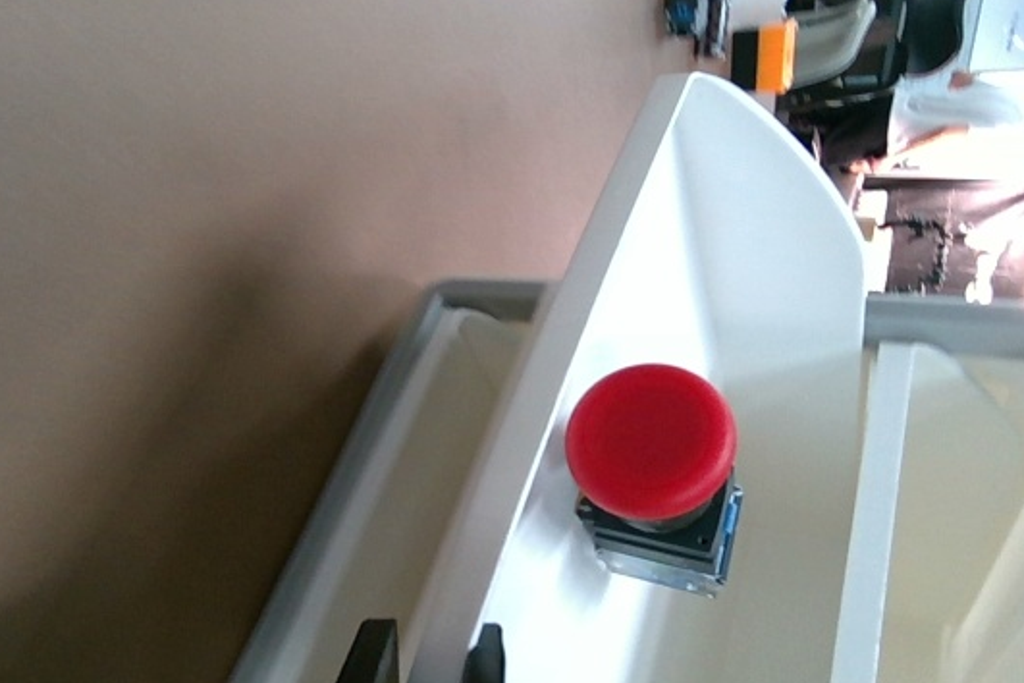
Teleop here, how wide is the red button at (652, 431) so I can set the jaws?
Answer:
37 mm
